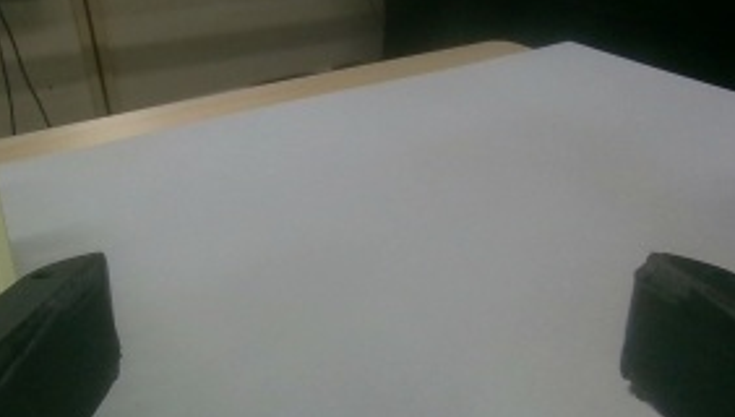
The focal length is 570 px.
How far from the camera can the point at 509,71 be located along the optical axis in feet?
1.969

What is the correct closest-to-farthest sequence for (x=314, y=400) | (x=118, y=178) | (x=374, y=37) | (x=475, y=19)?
(x=314, y=400)
(x=118, y=178)
(x=475, y=19)
(x=374, y=37)

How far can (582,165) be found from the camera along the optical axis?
0.430 metres

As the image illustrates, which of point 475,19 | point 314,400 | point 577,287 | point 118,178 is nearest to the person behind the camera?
point 314,400

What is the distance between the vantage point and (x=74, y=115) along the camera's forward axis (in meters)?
1.419

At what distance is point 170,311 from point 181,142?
0.636 feet

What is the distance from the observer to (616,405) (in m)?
0.242

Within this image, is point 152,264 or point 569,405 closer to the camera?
point 569,405

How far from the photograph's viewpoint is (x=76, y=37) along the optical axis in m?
1.357

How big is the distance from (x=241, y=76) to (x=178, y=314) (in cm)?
152.9

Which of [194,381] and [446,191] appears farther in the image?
[446,191]

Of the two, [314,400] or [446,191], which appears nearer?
[314,400]

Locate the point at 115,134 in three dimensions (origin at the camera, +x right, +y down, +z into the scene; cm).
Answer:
(-22.0, -6.5, 47.9)

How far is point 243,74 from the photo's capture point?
67.09 inches

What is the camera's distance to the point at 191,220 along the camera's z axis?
34.1 cm

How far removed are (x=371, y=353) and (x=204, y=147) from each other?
23.6 centimetres

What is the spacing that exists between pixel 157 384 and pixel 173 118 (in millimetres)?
335

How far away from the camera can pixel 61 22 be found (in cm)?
131.9

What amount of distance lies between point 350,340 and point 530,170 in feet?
0.720

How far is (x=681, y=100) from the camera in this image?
551mm

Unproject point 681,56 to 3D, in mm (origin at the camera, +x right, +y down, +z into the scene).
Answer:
(569, -277, 1104)

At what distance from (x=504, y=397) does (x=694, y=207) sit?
0.227m

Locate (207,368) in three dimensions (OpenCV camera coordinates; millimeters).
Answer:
(-71, 71, 241)
